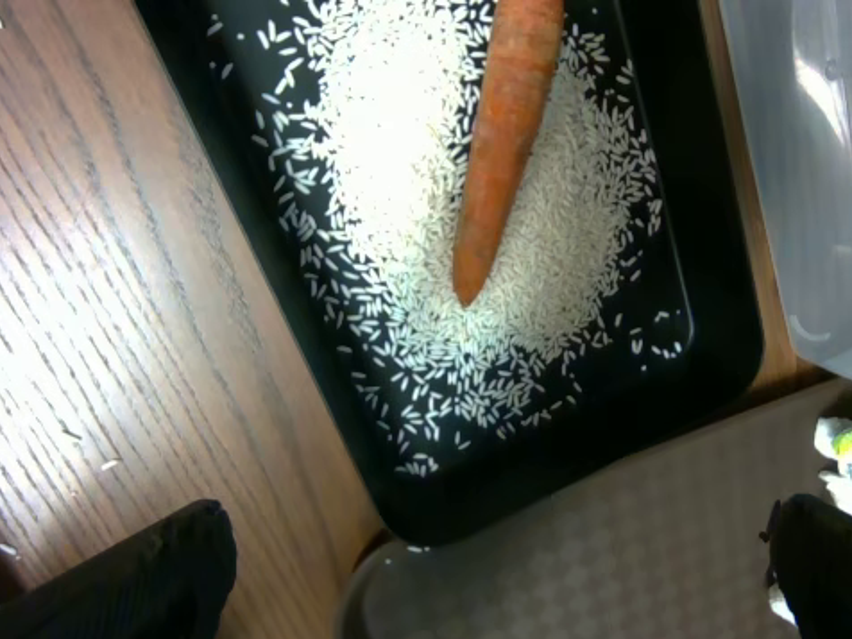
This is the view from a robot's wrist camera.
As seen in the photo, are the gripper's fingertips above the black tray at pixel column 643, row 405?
nope

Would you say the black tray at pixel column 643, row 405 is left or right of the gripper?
right

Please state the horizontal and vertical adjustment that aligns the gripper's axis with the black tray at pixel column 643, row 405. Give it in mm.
right: 73 millimeters / down: 94 millimeters

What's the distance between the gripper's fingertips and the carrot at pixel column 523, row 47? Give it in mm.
about 181 millimeters

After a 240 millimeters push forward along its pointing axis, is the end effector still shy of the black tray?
nope

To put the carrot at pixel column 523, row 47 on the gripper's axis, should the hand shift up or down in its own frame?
up

